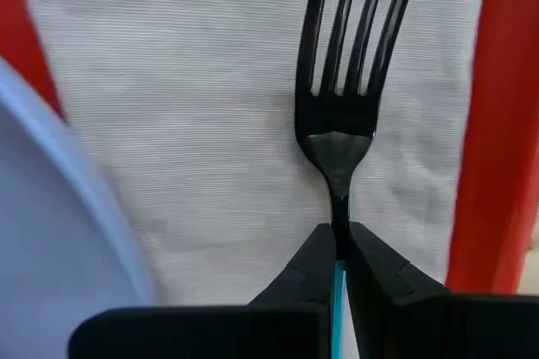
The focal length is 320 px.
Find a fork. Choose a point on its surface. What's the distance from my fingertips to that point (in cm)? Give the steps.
Where the fingertips would meet: at (338, 236), depth: about 10.9 cm
Fork: at (336, 116), depth: about 9.5 cm
Forward = object depth - fingertip depth = 9.5 - 10.9 = -1.4 cm
Right of the fingertips: about -0.2 cm
Down from the fingertips: about -3.8 cm
Distance = sqrt(forward^2 + right^2 + down^2) = sqrt((-1.4)^2 + (-0.2)^2 + (-3.8)^2) = 4.1 cm
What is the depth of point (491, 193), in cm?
10.7
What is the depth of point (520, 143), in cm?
10.0
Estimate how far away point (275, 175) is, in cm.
10.5
